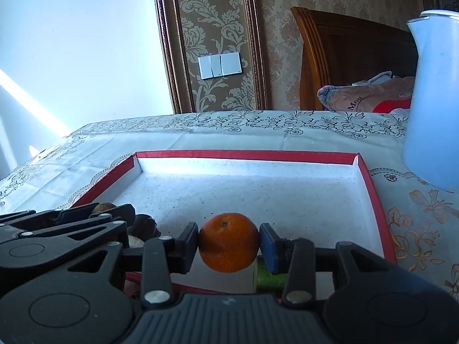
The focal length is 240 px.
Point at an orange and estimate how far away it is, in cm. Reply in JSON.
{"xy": [229, 237], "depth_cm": 12.8}
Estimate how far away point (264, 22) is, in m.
0.942
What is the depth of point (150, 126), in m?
0.581
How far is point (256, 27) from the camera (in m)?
0.887
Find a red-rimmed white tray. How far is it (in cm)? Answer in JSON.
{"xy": [322, 198], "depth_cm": 25.0}
